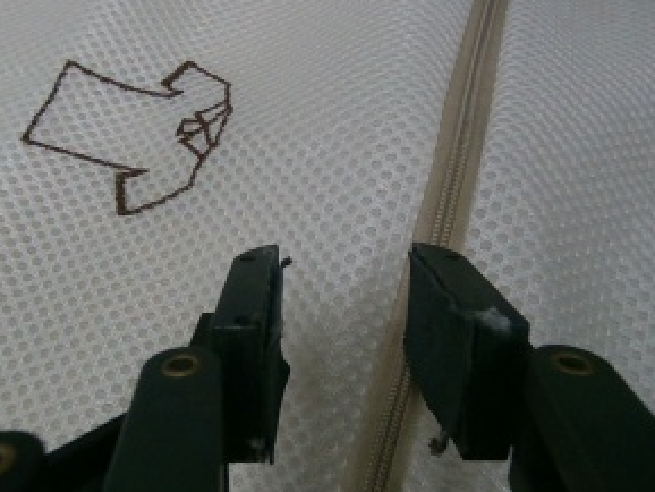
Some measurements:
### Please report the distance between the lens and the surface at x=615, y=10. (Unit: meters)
0.184

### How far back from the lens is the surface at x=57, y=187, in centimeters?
14.6

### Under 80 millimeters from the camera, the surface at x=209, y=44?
No

